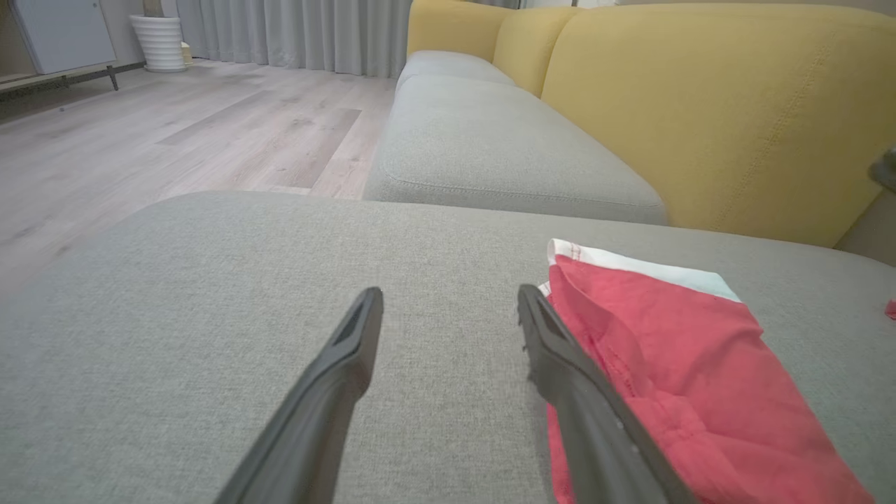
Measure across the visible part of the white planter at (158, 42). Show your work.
Physical span ≈ 28.8 cm
Edge pixels: (140, 45), (181, 39)
Span in pixels = sqrt((181 - 140)^2 + (45 - 39)^2) = 41 px
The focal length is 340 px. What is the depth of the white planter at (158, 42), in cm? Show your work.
Depth = focal length * physical span / span in pixels = 340 * 28.8 / 41 = 238.8 cm
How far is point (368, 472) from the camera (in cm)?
16.2
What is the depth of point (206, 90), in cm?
217.2
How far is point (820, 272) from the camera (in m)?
0.384
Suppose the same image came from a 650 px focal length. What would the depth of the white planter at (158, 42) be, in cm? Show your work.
Depth = focal length * physical span / span in pixels = 650 * 28.8 / 41 = 456.6 cm
